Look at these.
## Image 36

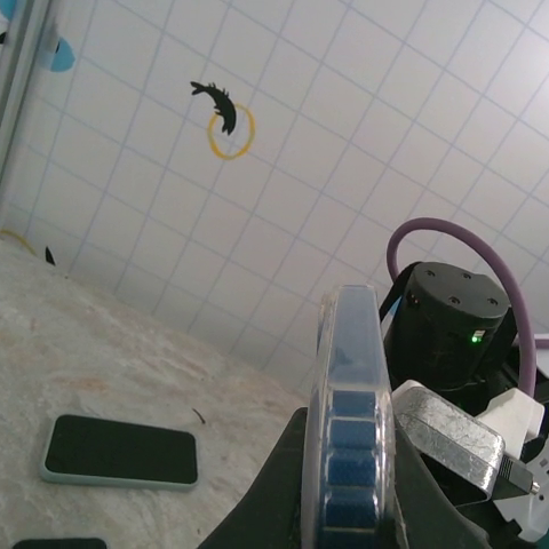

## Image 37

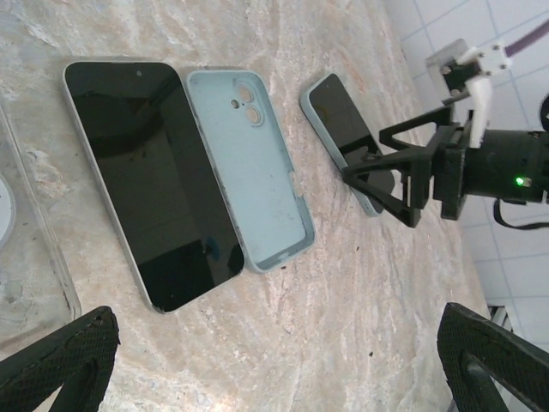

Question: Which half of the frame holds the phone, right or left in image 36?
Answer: left

